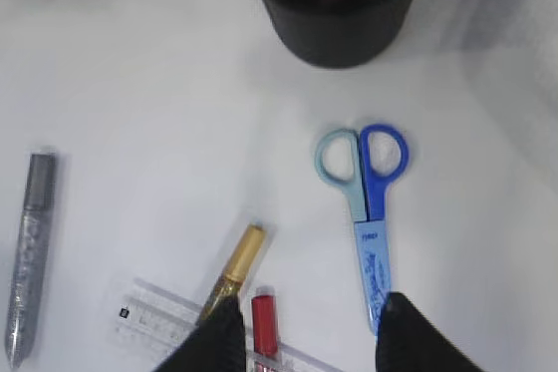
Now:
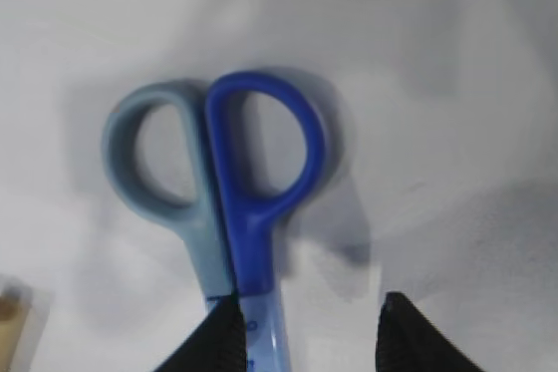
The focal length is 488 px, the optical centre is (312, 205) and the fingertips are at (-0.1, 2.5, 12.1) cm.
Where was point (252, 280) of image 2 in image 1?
[375, 214]
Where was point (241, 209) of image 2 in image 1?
[373, 179]
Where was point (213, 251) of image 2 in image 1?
[359, 200]
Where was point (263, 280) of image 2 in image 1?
[380, 214]
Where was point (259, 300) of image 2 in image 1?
[378, 223]
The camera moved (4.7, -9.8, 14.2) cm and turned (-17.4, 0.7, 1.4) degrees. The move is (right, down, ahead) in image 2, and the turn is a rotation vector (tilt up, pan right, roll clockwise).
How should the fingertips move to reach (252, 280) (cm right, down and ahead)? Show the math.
Same point in image 1: (375, 214)
Lens distortion: small
With the camera's turn undone = (375, 214) rotated by (17.4, -0.7, -1.4) degrees = (370, 60)
Disparity in y = 60 - 280 = -220 px
Pixels from centre = 60 - 205 = -145 px
Depth = (focal length × move down - pixels from centre × move ahead) / disparity = (488 × (-9.8) - (-145) × 14.2) / (-220) = (-4782.4 - (-2059)) / (-220) = -2723.4 / (-220) = 12.4 cm
Right of the camera = (x - centre x) × depth / focal length = (252 - 312) × 12.4 / 488 = -1.5 cm
Down from the camera = (y - centre y) × depth / focal length = (280 - 205) × 12.4 / 488 = 1.9 cm
From the fingertips = (right, down, depth) - fingertips = (-1.5, 1.9, 12.4) - (-0.1, 2.5, 12.1) = (-1.4, -0.6, 0.3) cm
Is that point where the fingertips would close? maybe
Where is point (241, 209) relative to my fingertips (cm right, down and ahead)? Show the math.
Same point in image 1: (373, 179)
Lens distortion: small
With the camera's turn undone = (373, 179) rotated by (17.4, -0.7, -1.4) degrees = (368, 22)
Disparity in y = 22 - 209 = -187 px
Pixels from centre = 22 - 205 = -183 px
Depth = (focal length × move down - pixels from centre × move ahead) / disparity = (488 × (-9.8) - (-183) × 14.2) / (-187) = (-4782.4 - (-2598.6)) / (-187) = -2183.8 / (-187) = 11.7 cm
Right of the camera = (x - centre x) × depth / focal length = (241 - 312) × 11.7 / 488 = -1.7 cm
Down from the camera = (y - centre y) × depth / focal length = (209 - 205) × 11.7 / 488 = 0.1 cm
From the fingertips = (right, down, depth) - fingertips = (-1.7, 0.1, 11.7) - (-0.1, 2.5, 12.1) = (-1.6, -2.4, -0.4) cm
Is that point where the fingertips would close? no
